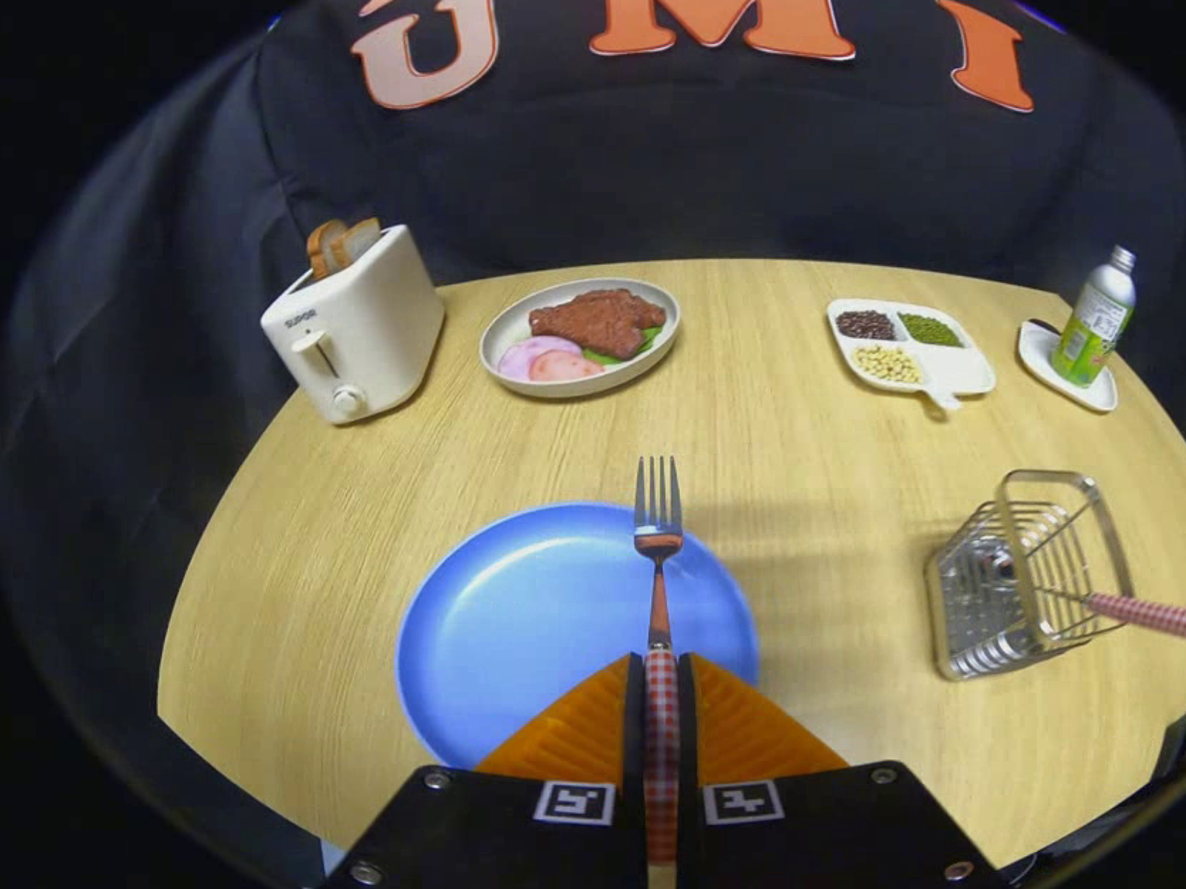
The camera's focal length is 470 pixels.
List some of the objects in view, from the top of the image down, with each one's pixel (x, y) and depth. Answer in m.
brown cooked meat: [612, 322]; 0.415 m
round white plate: [511, 326]; 0.453 m
white toaster: [359, 339]; 0.327 m
white divided tray: [949, 374]; 0.346 m
blue plate: [535, 602]; 0.258 m

